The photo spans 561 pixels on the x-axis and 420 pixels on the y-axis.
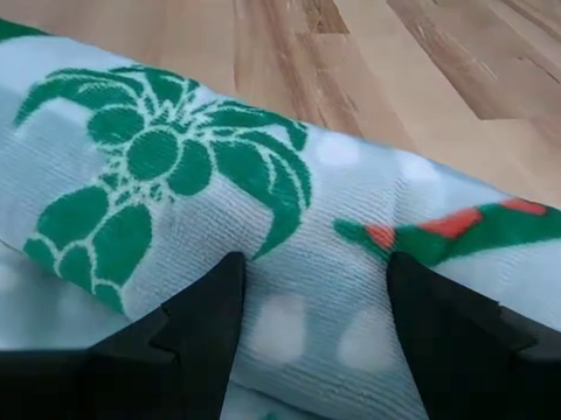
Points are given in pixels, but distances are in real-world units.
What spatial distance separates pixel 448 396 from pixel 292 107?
171mm

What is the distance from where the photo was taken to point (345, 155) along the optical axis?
0.126 meters

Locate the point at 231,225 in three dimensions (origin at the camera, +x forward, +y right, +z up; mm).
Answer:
(113, -14, -5)

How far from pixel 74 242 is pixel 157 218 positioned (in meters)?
0.027

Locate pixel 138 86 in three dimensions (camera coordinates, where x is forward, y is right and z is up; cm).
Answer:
(13.9, -5.2, 4.5)

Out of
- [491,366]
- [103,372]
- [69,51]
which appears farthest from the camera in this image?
[69,51]

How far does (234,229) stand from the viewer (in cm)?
11.3

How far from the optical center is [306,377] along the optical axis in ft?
0.334

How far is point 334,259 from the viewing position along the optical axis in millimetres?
109

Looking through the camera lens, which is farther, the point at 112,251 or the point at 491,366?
the point at 112,251

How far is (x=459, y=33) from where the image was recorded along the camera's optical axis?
27.1 cm

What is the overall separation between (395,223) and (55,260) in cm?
10.6

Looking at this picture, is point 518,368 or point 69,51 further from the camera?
point 69,51

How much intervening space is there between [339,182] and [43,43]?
5.19 inches

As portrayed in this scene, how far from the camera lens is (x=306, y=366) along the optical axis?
102 mm

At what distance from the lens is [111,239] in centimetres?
11.7

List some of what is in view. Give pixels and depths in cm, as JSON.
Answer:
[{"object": "roll", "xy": [306, 252], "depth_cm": 11.0}]

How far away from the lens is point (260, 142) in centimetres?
12.6
